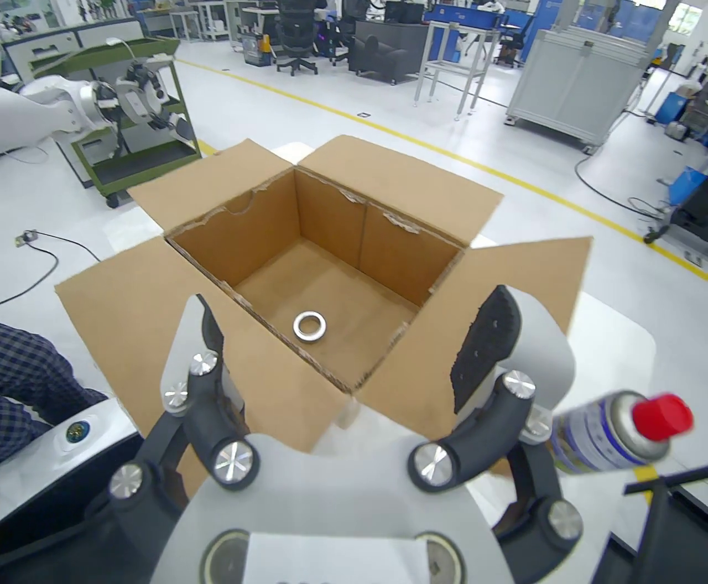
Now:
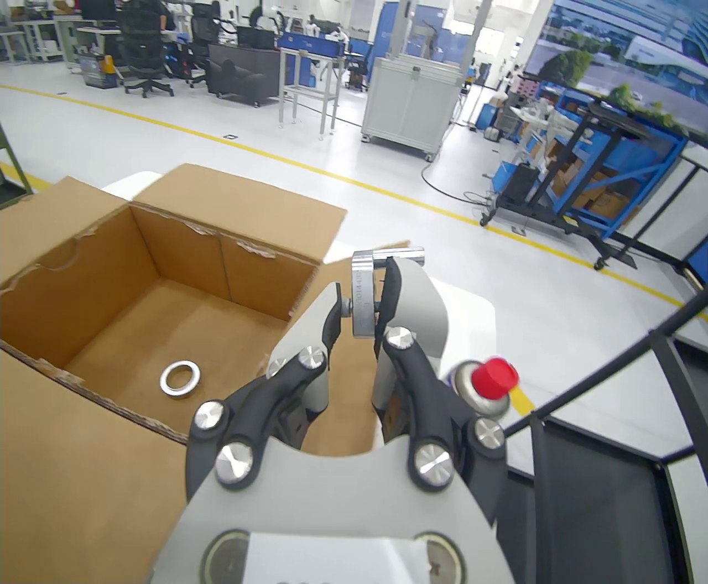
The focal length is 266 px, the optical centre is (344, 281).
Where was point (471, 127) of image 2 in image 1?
[649, 119]
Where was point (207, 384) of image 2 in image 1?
[330, 337]
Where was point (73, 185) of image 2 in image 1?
[251, 146]
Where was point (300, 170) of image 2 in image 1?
[429, 152]
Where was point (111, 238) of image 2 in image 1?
[277, 194]
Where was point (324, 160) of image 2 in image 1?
[456, 143]
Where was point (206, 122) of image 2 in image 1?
[346, 100]
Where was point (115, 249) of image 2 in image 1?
[278, 205]
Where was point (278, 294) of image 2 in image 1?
[409, 271]
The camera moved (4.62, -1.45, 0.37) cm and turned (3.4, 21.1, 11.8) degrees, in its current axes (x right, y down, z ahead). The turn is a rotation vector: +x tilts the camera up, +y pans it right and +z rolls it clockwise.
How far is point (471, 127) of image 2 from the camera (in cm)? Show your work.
Same point in image 1: (649, 119)
Lens distortion: too large to triangulate
Depth by eye ≈ 437.6 cm
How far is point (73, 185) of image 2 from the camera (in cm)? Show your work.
Same point in image 1: (251, 146)
Lens distortion: too large to triangulate
Depth by eye ≈ 37.1 cm
